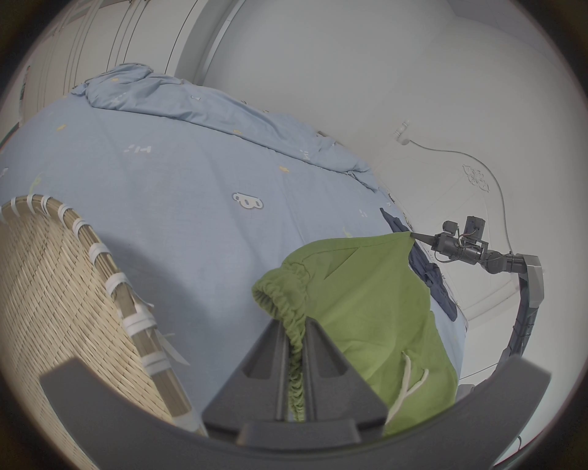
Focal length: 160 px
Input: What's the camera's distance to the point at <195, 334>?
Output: approx. 10.7 cm
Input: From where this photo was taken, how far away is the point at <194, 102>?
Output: approx. 31.7 cm
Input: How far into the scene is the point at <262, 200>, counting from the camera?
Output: approx. 26.4 cm
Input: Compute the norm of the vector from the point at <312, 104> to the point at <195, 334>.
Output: approx. 167.5 cm
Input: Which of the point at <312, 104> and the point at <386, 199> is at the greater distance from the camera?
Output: the point at <312, 104>
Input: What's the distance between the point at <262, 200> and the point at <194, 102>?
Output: approx. 39.7 cm
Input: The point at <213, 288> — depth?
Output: approx. 14.1 cm
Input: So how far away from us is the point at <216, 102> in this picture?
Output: approx. 36.4 cm
